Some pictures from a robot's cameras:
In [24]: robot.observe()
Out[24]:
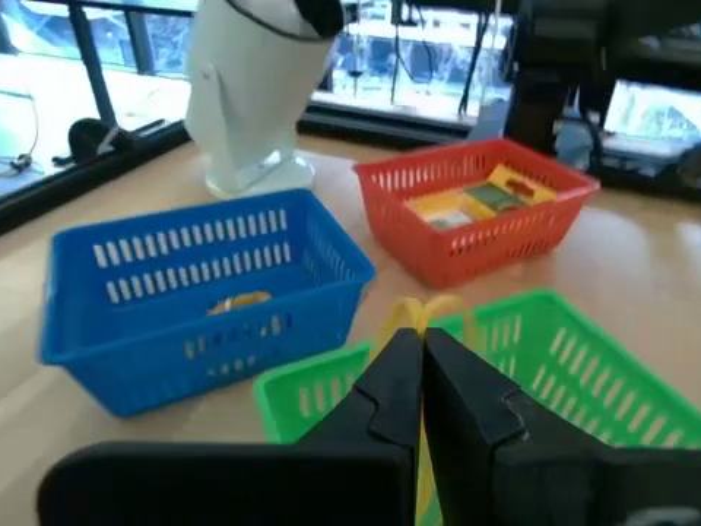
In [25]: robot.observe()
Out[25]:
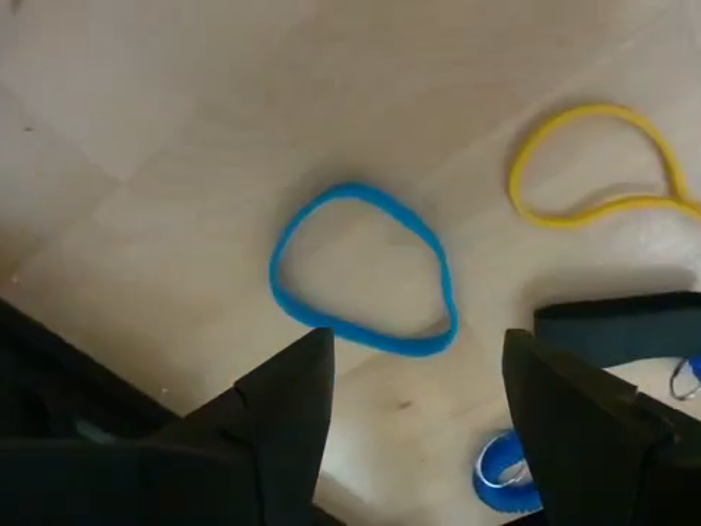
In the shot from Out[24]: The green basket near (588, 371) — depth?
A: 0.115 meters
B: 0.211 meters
B
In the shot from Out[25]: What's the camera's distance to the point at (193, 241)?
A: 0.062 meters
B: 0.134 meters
B
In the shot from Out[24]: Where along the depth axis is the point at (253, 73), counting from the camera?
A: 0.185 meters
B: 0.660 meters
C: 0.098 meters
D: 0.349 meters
D
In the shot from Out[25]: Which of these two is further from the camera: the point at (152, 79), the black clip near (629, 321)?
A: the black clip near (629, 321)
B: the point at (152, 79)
A
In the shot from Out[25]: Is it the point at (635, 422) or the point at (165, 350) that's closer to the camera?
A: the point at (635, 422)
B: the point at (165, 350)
A
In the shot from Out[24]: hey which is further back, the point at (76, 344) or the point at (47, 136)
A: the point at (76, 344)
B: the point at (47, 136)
B
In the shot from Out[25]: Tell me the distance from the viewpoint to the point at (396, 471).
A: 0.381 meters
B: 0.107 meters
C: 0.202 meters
C
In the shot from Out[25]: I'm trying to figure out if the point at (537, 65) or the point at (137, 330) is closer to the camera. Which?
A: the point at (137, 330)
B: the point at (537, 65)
B
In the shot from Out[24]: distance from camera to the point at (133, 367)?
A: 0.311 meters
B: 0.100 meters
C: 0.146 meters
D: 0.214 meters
D
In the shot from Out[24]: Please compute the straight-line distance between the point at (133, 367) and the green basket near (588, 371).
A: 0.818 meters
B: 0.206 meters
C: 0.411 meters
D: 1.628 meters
B
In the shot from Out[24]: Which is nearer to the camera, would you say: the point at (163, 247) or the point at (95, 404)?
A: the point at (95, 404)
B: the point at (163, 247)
A
